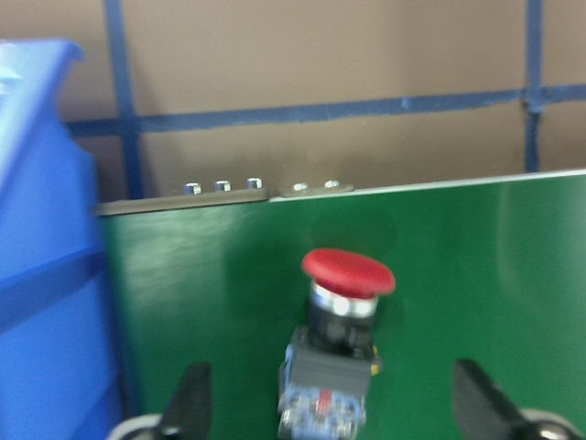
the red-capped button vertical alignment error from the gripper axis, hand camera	0.03 m up
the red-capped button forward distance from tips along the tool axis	0.04 m
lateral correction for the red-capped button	Right
